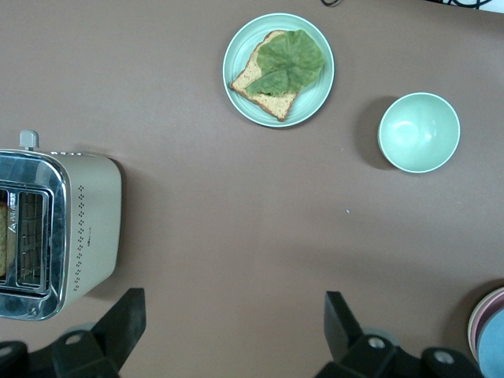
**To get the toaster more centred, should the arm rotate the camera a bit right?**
no

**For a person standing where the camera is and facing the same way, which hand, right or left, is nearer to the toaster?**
left

